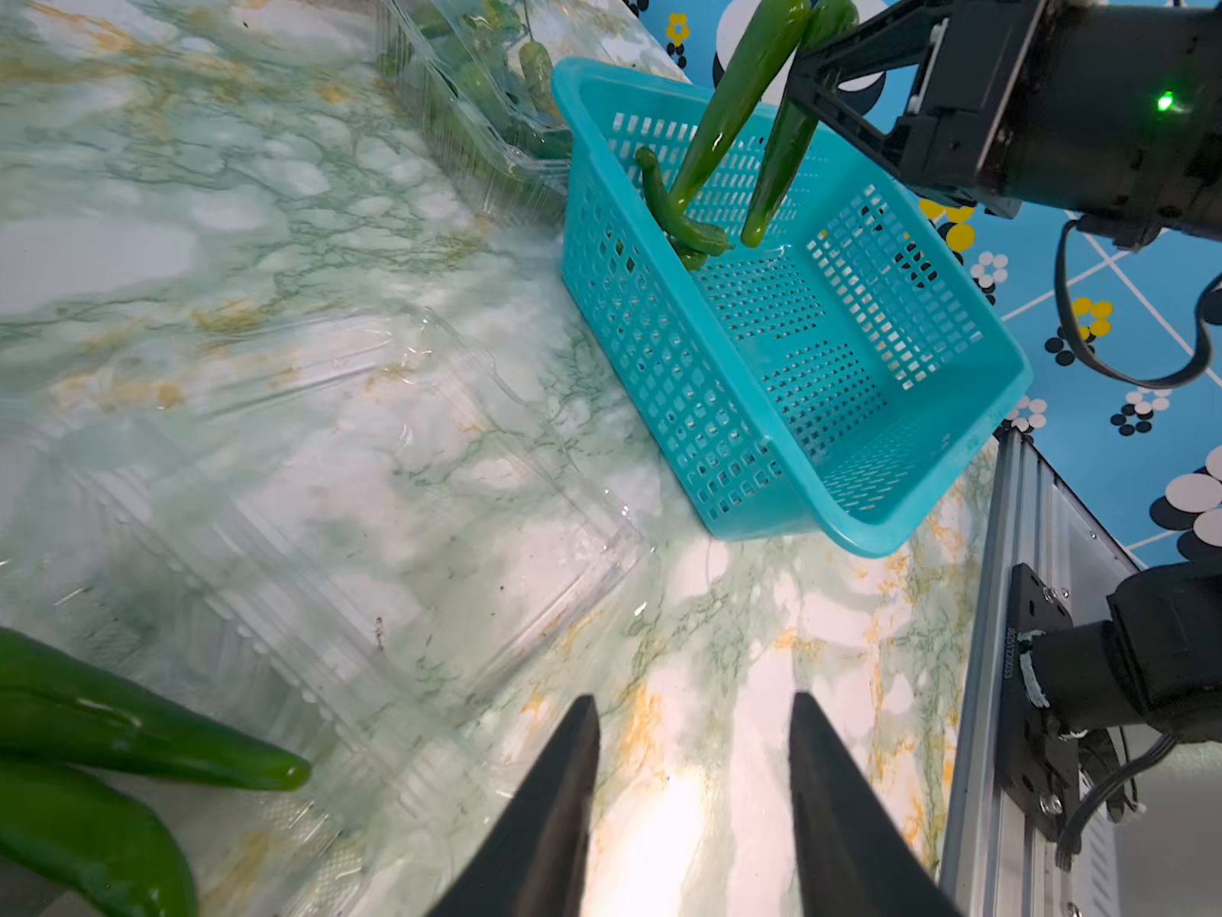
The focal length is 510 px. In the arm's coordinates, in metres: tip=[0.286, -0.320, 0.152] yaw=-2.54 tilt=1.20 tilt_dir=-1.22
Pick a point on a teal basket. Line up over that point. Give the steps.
Teal basket: pixel (825, 374)
Where the gripper would land: (484, 787)
Error right in the picture ≈ 0.218 m
Error up in the picture ≈ 0.289 m
Picture right, in the arm's axes = (cos(yaw), sin(yaw)) = (cos(-2.54), sin(-2.54)) = (-0.824, -0.566)
Picture up, in the arm's axes = (-sin(yaw), cos(yaw)) = (0.566, -0.824)
Move = error right × picture right + error up × picture up = 0.218 × (-0.824, -0.566) + 0.289 × (0.566, -0.824) = (-0.016, -0.362) m
New position = tip + move = (0.286, -0.320) + (-0.016, -0.362) = (0.270, -0.682) m
Distance to move = √((-0.016)² + (-0.362)²) = 0.362 m
Lined up before the move (within 0.02 m)? 0.362 ≥ 0.02, so no
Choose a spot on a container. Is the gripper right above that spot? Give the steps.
Container: pixel (87, 542)
Where the gripper would land: (484, 787)
Error right in the picture ≈ -0.137 m
Error up in the picture ≈ 0.054 m
Picture right, in the arm's axes = (cos(yaw), sin(yaw)) = (cos(-2.54), sin(-2.54)) = (-0.824, -0.566)
Picture up, in the arm's axes = (-sin(yaw), cos(yaw)) = (0.566, -0.824)
Move = error right × picture right + error up × picture up = -0.137 × (-0.824, -0.566) + 0.054 × (0.566, -0.824) = (0.143, 0.033) m
New position = tip + move = (0.286, -0.320) + (0.143, 0.033) = (0.429, -0.287) m
Distance to move = √(0.143² + 0.033²) = 0.147 m
Lined up (within 0.02 m)? 0.147 ≥ 0.02, so no
